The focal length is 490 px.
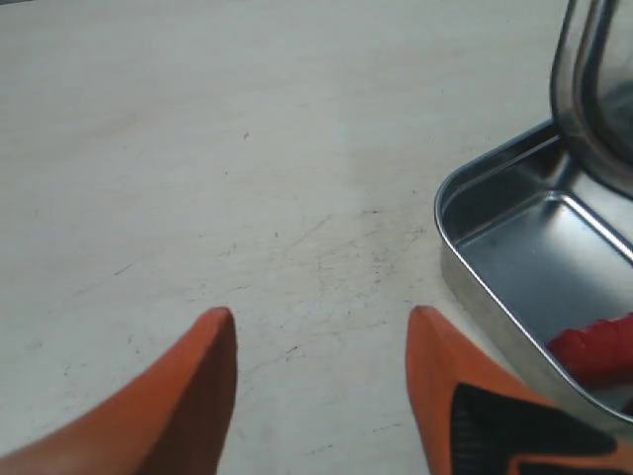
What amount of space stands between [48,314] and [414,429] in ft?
0.746

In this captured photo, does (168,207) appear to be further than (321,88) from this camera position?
No

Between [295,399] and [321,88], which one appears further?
[321,88]

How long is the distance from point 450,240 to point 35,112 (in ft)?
1.185

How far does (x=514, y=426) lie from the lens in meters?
0.069

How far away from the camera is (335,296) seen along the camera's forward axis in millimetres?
299

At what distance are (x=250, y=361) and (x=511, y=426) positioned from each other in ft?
0.739

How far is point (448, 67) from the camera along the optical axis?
1.366 feet

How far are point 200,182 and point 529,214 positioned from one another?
22.9 centimetres

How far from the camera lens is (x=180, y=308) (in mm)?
301

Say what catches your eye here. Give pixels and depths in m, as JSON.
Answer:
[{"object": "box", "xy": [513, 257], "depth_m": 0.304}]

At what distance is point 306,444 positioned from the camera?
0.827 feet

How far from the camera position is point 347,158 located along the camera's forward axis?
0.363 metres

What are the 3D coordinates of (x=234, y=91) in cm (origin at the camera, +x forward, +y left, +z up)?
(41.3, 6.8, 10.6)

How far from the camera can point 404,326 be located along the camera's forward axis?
0.936 feet

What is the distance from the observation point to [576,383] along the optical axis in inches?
7.84

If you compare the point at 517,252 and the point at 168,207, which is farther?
the point at 168,207

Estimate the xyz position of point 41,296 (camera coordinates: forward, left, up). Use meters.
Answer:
(0.311, 0.173, -0.051)
